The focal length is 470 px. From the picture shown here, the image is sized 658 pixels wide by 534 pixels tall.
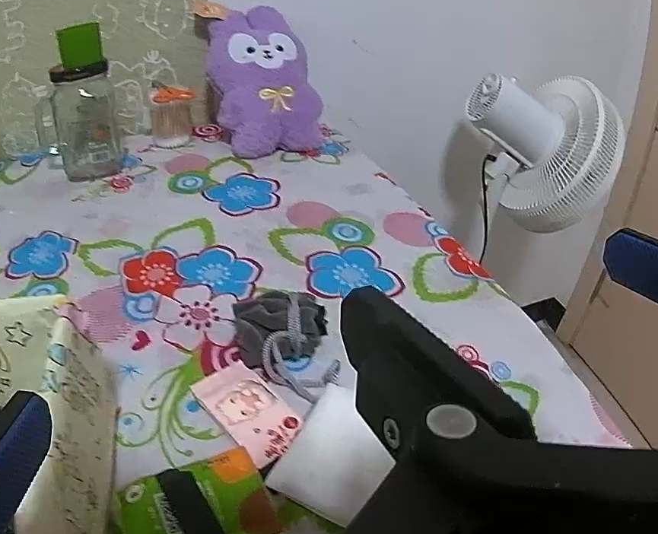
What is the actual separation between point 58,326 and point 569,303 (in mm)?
1473

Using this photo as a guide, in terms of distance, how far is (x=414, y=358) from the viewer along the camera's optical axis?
0.083 m

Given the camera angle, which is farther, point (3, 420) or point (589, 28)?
point (589, 28)

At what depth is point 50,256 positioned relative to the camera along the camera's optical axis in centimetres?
38.1

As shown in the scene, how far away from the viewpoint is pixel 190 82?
0.628 metres

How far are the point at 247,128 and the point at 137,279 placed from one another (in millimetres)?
269

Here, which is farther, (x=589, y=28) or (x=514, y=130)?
(x=589, y=28)

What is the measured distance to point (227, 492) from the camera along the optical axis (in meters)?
0.205

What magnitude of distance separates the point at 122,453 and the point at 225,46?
50.6 centimetres

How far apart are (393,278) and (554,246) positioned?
1.047m

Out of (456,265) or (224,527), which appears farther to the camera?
(456,265)

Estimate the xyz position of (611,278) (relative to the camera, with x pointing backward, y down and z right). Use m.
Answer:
(-0.146, 0.004, 0.103)

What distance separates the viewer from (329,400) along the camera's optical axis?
253 millimetres

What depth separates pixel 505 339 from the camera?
1.133ft

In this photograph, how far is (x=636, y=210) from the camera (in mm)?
1058

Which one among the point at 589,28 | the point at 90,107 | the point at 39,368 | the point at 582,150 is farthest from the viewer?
the point at 589,28

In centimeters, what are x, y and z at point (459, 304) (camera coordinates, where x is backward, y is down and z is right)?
(-37.4, 3.0, 10.8)

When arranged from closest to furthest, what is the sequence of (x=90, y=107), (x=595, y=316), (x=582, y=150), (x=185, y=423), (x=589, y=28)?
(x=185, y=423) → (x=90, y=107) → (x=582, y=150) → (x=589, y=28) → (x=595, y=316)

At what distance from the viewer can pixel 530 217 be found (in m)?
0.738

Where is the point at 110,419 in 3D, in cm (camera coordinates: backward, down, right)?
(-23.1, 8.7, -11.9)

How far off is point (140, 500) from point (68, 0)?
61.2 centimetres

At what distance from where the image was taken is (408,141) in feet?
2.759

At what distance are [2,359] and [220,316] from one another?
167mm
